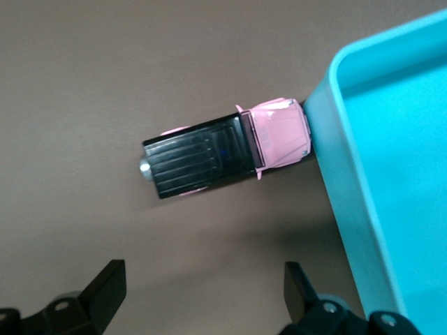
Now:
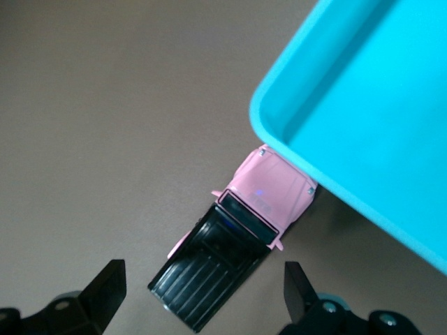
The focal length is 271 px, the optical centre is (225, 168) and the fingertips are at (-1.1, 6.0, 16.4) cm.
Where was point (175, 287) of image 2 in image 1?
[166, 155]
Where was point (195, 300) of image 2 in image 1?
[176, 174]
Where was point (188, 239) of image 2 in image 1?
[200, 126]
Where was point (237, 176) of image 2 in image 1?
[259, 107]
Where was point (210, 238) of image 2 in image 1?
[219, 135]
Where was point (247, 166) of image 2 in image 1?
[271, 105]
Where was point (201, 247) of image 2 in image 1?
[208, 137]
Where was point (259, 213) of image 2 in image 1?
[260, 144]
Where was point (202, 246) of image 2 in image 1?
[209, 137]
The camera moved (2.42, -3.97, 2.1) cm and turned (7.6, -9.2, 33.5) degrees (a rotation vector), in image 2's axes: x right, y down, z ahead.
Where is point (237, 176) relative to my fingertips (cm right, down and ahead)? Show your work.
In image 1: (259, 107)
Lens distortion: small
With the camera's turn undone = (259, 107) rotated by (-7.6, 9.2, -33.5) degrees = (271, 120)
Parallax in y = 120 - 176 = -56 px
Pixels from centre = 120 - 168 = -48 px
Depth = (focal length × move down - pixels from centre × move ahead) / parallax = (271 × (-3.97) - (-48) × 2.1) / (-56) = (-1075.87 - (-100.8)) / (-56) = -975.07 / (-56) = 17.4 cm
Right of the camera = (x - centre x) × depth / focal length = (237 - 225) × 17.4 / 271 = 0.8 cm
Down from the camera = (y - centre y) × depth / focal length = (176 - 168) × 17.4 / 271 = 0.5 cm
Offset = (right, down, depth) - fingertips = (0.8, 0.5, 17.4) - (-1.1, 6.0, 16.4) = (1.9, -5.5, 1.0) cm
If I closed now, would that point be between the fingertips? no
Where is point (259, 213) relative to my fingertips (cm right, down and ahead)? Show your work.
In image 1: (260, 144)
Lens distortion: small
With the camera's turn undone = (260, 144) rotated by (-7.6, 9.2, -33.5) degrees = (293, 150)
Parallax in y = 150 - 213 = -63 px
Pixels from centre = 150 - 168 = -18 px
Depth = (focal length × move down - pixels from centre × move ahead) / parallax = (271 × (-3.97) - (-18) × 2.1) / (-63) = (-1075.87 - (-37.8)) / (-63) = -1038.07 / (-63) = 16.5 cm
Right of the camera = (x - centre x) × depth / focal length = (259 - 225) × 16.5 / 271 = 2.1 cm
Down from the camera = (y - centre y) × depth / focal length = (213 - 168) × 16.5 / 271 = 2.7 cm
Offset = (right, down, depth) - fingertips = (2.1, 2.7, 16.5) - (-1.1, 6.0, 16.4) = (3.2, -3.3, 0.1) cm
If I closed now, would that point be between the fingertips? no
